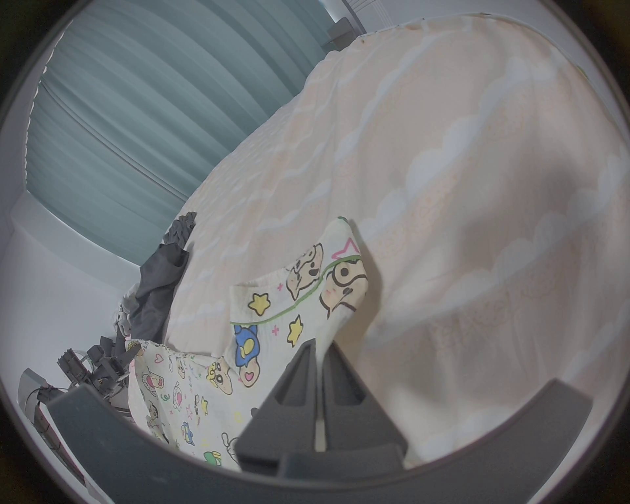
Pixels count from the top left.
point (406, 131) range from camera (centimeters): 8.1
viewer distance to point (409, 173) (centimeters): 8.1
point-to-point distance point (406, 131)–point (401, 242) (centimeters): 6.8
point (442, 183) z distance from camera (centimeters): 6.4
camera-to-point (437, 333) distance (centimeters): 6.1
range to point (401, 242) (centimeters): 8.3
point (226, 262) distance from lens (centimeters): 23.4
